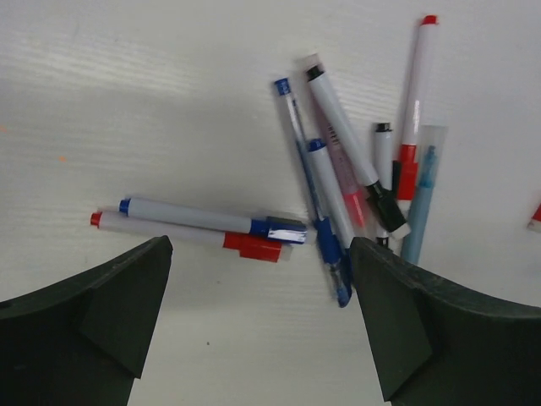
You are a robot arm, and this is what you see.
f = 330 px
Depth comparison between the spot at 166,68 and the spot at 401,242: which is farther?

The spot at 401,242.

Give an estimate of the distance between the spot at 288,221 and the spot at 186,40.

0.111 meters.

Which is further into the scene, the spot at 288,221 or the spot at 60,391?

The spot at 288,221.

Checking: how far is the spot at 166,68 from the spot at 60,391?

0.144 meters.

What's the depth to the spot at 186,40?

0.164 meters.

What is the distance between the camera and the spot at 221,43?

0.168 meters.

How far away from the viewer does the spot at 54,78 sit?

0.157 meters.

